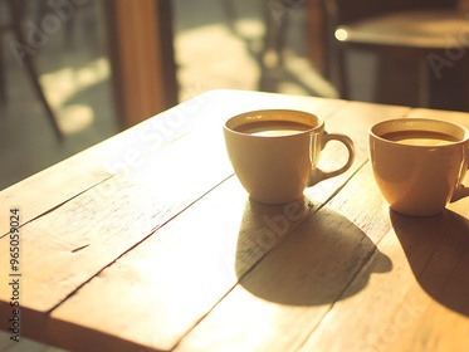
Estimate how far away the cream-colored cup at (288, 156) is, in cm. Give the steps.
Edges: (228, 156), (355, 156)
True size: about 14.5 cm
Size in pixels = 355 - 228 = 127 px
Focal length: about 680 px
Distance from the camera = focal length * true size / size in pixels = 680 * 14.5 / 127 = 77.6 cm
